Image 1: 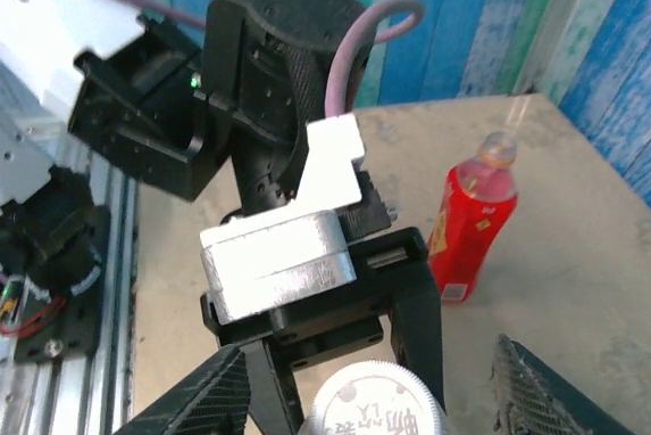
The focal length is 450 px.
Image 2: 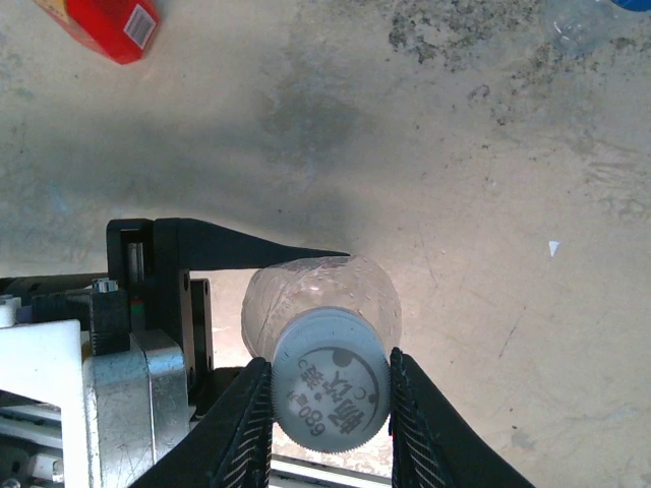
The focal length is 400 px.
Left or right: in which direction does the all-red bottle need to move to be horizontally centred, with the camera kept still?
right
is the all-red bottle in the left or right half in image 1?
right
